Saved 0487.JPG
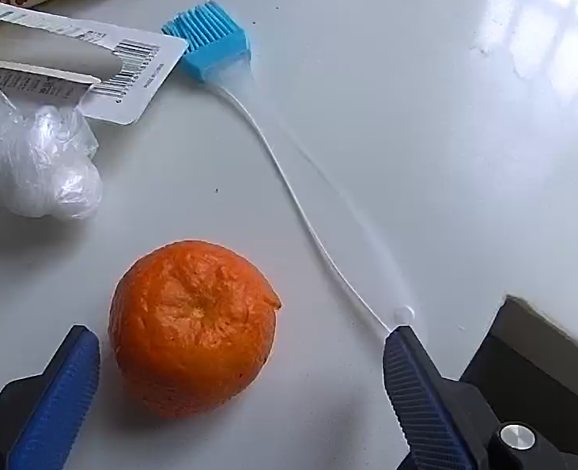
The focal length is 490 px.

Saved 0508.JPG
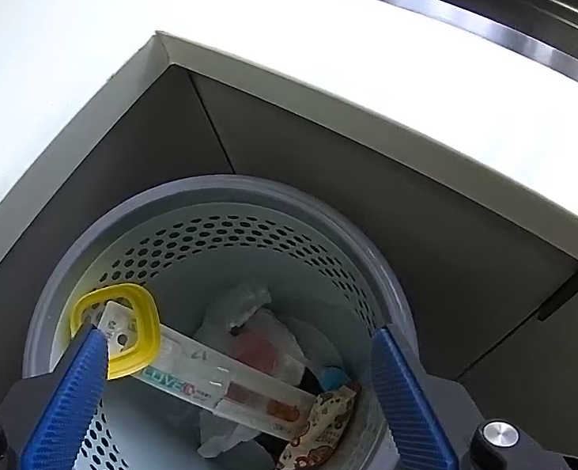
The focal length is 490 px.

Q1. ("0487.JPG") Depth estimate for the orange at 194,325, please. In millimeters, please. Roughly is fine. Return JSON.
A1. {"result_mm": 109}

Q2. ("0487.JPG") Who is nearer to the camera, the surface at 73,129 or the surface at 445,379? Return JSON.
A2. {"result": "surface at 445,379"}

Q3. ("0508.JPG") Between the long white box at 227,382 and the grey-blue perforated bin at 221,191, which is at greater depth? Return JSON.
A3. {"result": "long white box"}

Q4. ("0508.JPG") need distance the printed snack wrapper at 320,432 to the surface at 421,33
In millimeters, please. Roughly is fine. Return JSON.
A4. {"result_mm": 348}

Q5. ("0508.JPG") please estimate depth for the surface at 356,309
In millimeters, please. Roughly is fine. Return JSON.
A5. {"result_mm": 374}

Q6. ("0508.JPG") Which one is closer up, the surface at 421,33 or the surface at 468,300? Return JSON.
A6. {"result": "surface at 421,33"}

